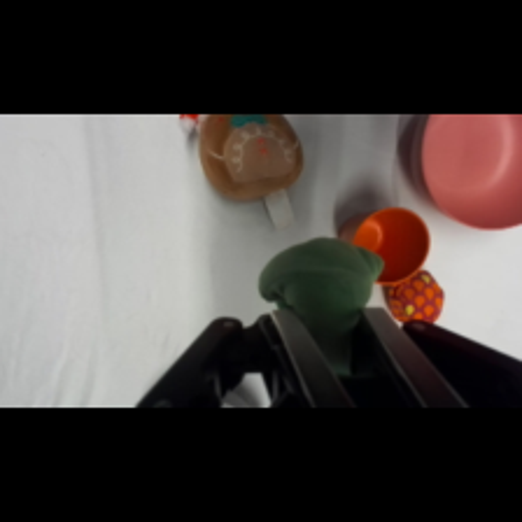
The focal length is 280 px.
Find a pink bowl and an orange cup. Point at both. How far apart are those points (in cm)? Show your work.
Pink bowl: at (471, 164), depth ≈ 34.1 cm
Orange cup: at (399, 236), depth ≈ 32.5 cm
Offset in the image plane ≈ 13.0 cm
Depth offset = 34.1 − 32.5 = 1.6 cm
Straight-line distance = √(offset in the image plane² + depth offset²) = √(13.0² + 1.6²) = 13.1 cm
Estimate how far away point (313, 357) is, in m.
0.085
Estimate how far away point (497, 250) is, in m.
0.369
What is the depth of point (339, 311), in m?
0.120
